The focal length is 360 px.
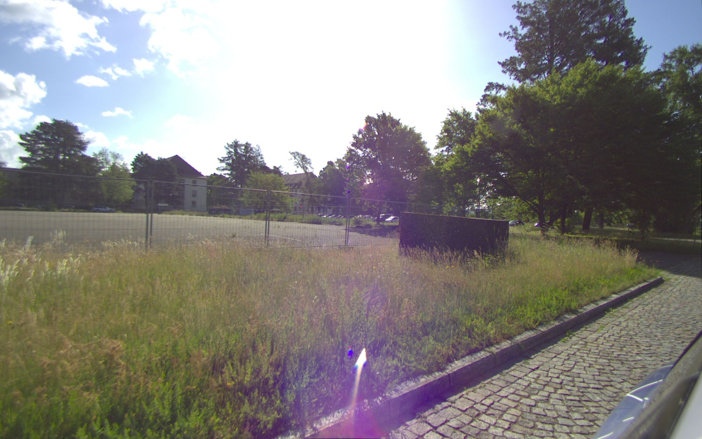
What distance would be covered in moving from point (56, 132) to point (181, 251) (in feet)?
304

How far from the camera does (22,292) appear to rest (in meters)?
4.54

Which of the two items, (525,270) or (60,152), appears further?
(60,152)

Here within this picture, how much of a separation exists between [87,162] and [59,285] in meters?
92.3

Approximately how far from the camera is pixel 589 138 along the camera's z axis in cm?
2168

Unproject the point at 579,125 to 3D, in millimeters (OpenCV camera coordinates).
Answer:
(13653, -5040, 21234)

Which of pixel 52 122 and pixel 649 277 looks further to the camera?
pixel 52 122

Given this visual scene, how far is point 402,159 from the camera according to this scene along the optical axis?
117 ft

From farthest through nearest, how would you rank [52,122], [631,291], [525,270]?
[52,122], [631,291], [525,270]

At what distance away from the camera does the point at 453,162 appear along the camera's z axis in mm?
25491

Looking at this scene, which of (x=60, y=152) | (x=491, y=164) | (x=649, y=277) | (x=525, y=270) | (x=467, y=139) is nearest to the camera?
(x=525, y=270)

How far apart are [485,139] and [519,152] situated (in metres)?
2.37

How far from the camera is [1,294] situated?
4.21 meters

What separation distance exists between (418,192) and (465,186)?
157 inches

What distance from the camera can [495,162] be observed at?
25.4 meters

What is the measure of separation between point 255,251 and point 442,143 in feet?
89.4

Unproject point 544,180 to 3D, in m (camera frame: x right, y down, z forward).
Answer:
(12.08, -2.02, 22.10)

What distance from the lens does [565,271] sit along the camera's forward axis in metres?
8.02

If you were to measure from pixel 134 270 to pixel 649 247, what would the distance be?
24.5 m

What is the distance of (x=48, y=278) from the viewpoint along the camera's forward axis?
5007 mm

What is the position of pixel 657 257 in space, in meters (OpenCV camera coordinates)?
(13.36, 1.76, 15.59)

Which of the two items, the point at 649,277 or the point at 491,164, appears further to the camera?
the point at 491,164

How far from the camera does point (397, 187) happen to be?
33645 mm
